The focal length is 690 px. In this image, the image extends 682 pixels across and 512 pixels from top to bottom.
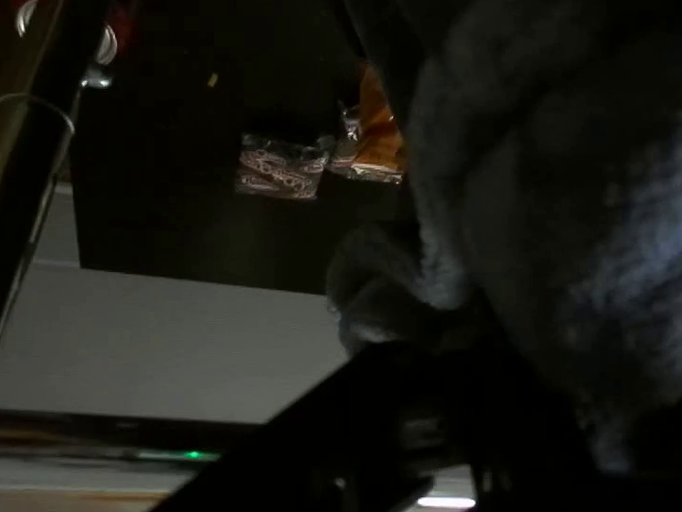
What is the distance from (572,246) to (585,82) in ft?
0.069

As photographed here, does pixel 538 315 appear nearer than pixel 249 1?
Yes

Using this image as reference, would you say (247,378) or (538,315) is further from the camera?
(247,378)

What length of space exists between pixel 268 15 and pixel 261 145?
0.133 metres

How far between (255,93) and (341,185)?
14.0 cm

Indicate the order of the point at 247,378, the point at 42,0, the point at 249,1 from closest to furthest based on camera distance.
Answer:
the point at 42,0, the point at 249,1, the point at 247,378

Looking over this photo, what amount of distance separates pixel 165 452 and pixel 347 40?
17.16 inches

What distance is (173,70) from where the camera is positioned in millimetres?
591

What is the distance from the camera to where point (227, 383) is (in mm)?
1239

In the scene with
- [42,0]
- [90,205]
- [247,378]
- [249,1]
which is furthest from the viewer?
[247,378]

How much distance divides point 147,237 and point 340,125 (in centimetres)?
27.8

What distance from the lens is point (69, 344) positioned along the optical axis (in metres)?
1.222

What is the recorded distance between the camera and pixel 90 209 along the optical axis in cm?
75.0

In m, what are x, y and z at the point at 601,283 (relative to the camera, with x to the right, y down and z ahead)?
(0.035, 0.004, 0.089)

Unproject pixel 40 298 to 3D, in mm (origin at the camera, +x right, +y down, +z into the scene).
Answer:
(-514, 71, 1260)

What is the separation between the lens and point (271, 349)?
1.286 meters

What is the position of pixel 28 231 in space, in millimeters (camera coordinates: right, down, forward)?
(-99, -8, 233)

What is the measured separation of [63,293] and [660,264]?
4.248 feet

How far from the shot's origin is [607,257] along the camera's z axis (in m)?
0.087

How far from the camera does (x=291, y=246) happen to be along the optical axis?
0.793m

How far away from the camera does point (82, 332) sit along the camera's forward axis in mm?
1237

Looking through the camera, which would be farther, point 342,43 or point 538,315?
point 342,43

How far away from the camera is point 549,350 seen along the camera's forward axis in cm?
9.6
